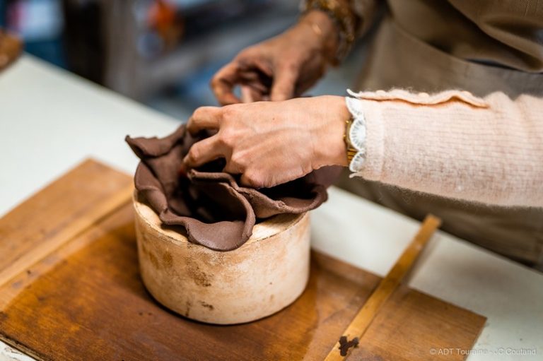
What size is the cylindrical mold @ (227, 270) along its longest edge, in centimeters?
roughly 16.0cm
Please tell me the depth of the cylindrical mold @ (227, 270) as seen from the camera. Use centimeters.
roughly 86.3cm
